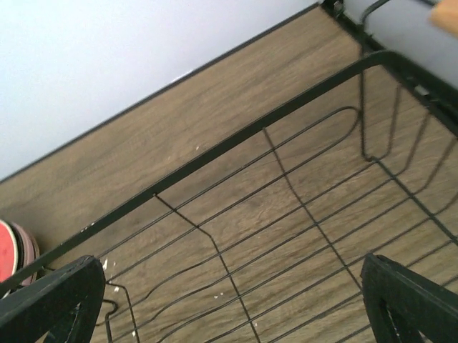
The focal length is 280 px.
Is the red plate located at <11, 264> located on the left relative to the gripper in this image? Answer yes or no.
Yes.
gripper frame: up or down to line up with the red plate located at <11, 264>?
Down.
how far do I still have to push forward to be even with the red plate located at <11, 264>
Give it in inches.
9.0 inches.
